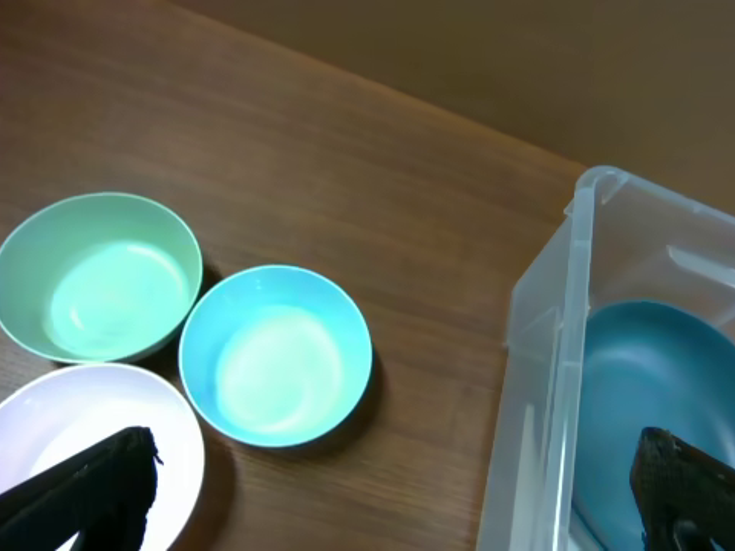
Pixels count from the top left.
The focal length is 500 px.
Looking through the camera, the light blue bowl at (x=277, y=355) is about 36.6 centimeters away.
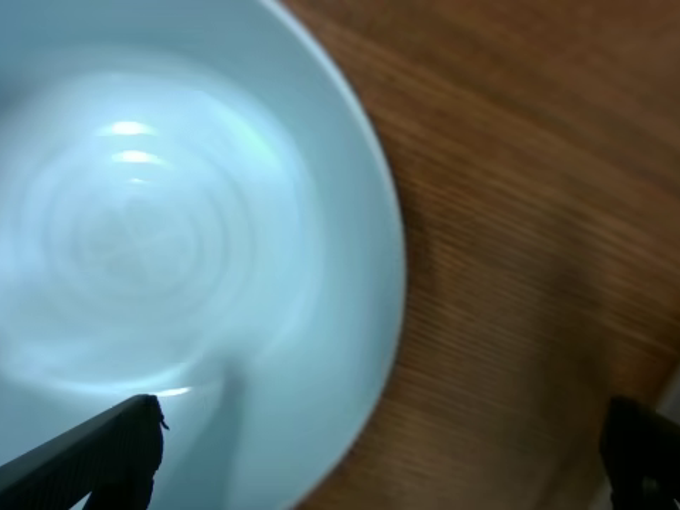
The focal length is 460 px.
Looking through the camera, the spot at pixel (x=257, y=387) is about 12.4 centimeters away.
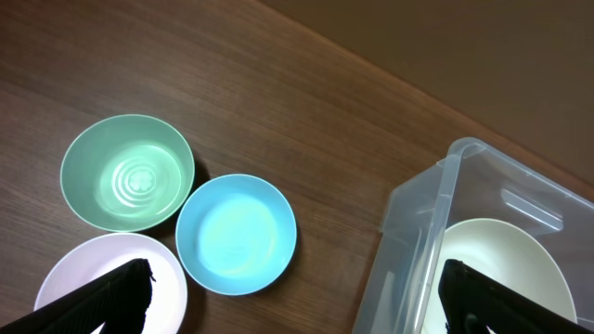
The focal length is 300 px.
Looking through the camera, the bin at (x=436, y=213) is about 27.1 centimeters away.
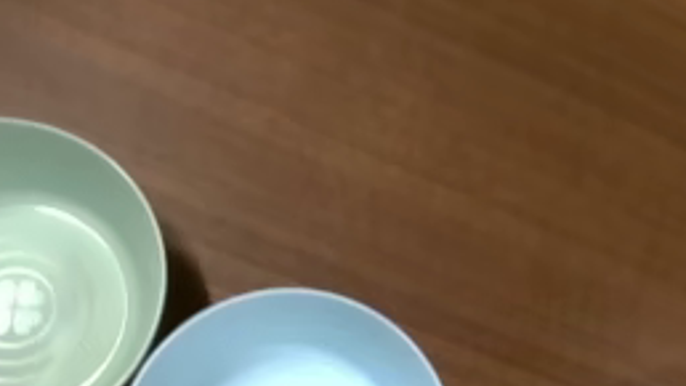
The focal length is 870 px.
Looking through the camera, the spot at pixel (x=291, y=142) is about 40.1 centimeters away.
